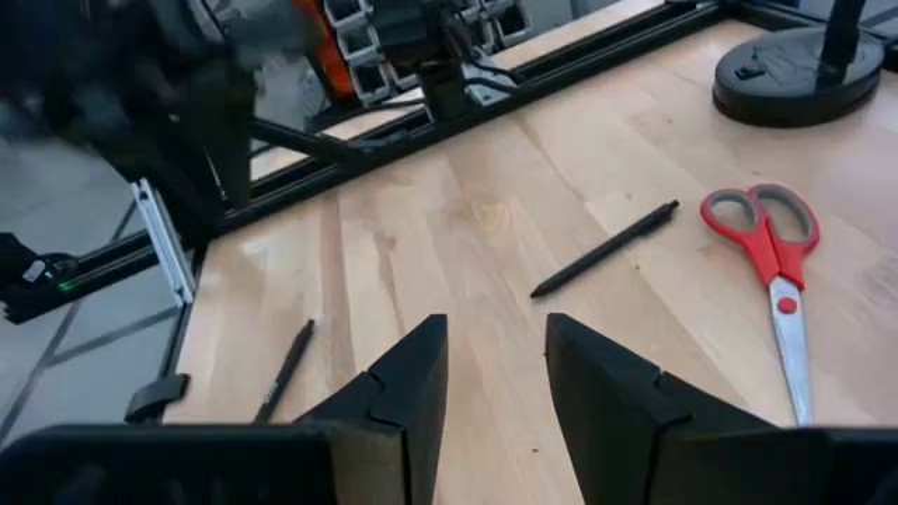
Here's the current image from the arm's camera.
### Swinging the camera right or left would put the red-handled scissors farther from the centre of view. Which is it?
left

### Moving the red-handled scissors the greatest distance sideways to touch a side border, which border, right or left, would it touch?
left

